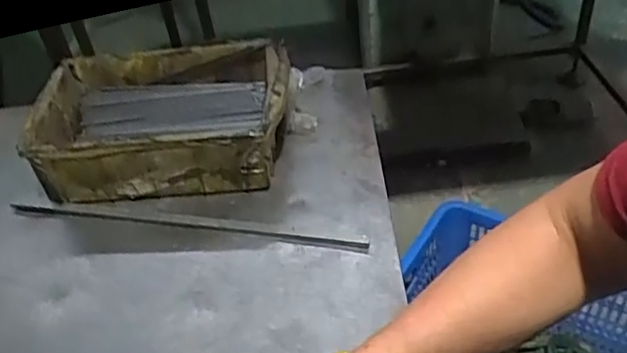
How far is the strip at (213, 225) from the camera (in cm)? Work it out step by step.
Edge pixels: (11, 203), (369, 243)
True span: about 33.9 cm
Span in the image = sqrt((369 - 11)^2 + (243 - 203)^2) = 360 px
Focal length: about 610 px
Depth = focal length * true span / span in the image = 610 * 33.9 / 360 = 57.4 cm
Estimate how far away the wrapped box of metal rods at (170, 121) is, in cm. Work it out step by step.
Edge pixels: (22, 132), (286, 111)
True span: about 28.1 cm
Span in the image = sqrt((286 - 22)^2 + (132 - 111)^2) = 265 px
Depth = focal length * true span / span in the image = 610 * 28.1 / 265 = 64.7 cm
